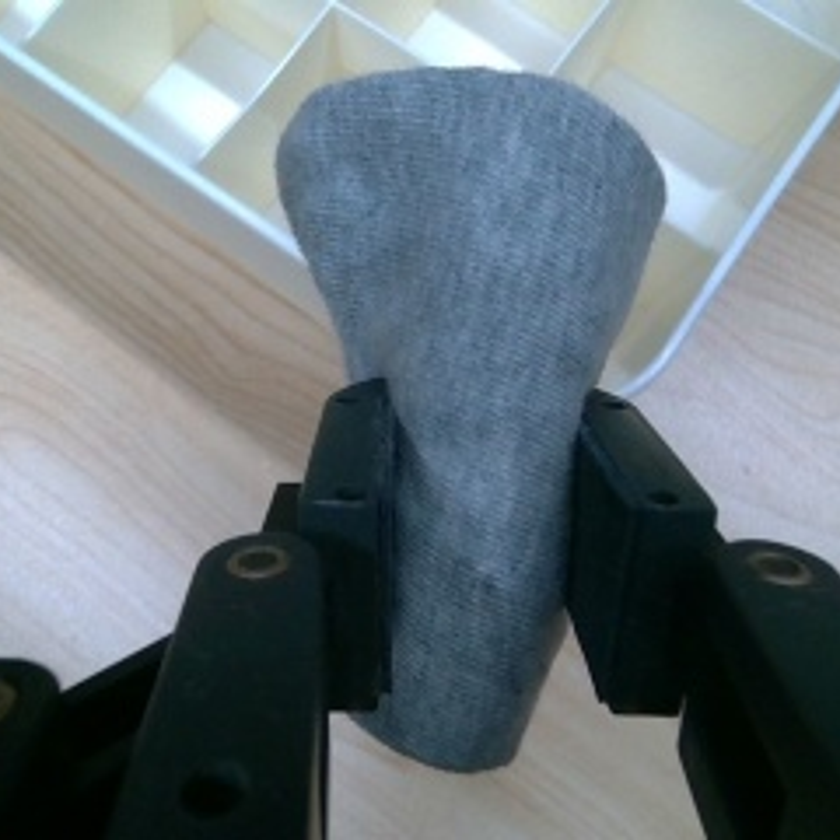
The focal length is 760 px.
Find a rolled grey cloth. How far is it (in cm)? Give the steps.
Location: (467, 404)
Endpoints: (454, 73), (542, 679)
Apparent size = √((542 − 454)² + (679 − 73)²) = 612 px
Physical size ≈ 7.2 cm
Distance = focal length × physical size ÷ apparent size = 760 × 7.2 ÷ 612 = 8.9 cm
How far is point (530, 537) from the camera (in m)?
0.091
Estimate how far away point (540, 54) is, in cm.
24.4
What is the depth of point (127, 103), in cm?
23.8
